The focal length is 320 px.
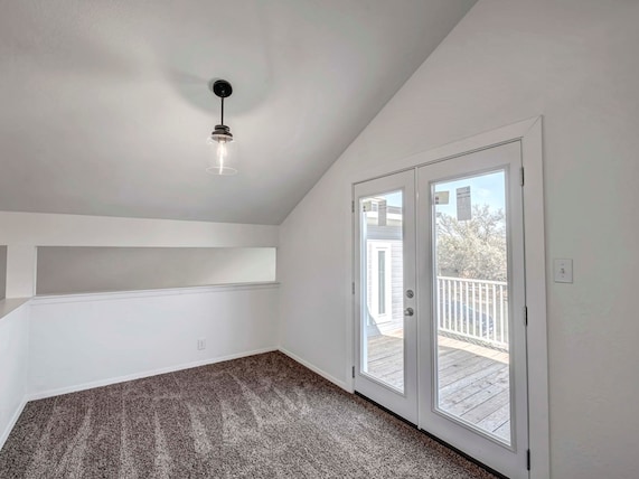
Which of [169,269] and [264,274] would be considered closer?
[169,269]

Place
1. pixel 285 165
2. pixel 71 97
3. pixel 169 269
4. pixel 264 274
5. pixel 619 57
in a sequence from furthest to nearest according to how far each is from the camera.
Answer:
1. pixel 264 274
2. pixel 169 269
3. pixel 285 165
4. pixel 71 97
5. pixel 619 57

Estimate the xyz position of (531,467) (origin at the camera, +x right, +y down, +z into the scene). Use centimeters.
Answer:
(119, 128, 176)

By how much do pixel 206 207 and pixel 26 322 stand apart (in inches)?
74.0

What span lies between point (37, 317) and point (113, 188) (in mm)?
1389

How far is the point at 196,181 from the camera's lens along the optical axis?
10.2 feet

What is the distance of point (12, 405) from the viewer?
2497 millimetres

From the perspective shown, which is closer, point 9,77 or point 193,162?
point 9,77

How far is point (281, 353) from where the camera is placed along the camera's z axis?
164 inches

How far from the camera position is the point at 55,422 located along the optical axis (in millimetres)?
2490

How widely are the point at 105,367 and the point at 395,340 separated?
290cm

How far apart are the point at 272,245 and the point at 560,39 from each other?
3488mm

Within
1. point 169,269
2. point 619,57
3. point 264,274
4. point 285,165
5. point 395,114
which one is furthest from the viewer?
point 264,274

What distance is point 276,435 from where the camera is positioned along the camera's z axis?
233 centimetres

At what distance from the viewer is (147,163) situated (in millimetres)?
2750

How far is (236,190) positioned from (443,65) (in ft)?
7.34

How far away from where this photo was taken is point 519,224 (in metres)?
1.83

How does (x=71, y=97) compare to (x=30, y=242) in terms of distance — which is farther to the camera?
(x=30, y=242)

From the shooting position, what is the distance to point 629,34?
146cm

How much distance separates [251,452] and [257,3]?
2835 mm

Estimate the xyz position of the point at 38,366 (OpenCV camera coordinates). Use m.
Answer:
(-2.58, 1.17, 2.93)

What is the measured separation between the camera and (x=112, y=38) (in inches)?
72.0

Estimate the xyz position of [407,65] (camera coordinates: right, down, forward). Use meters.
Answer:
(0.68, -1.33, 2.41)
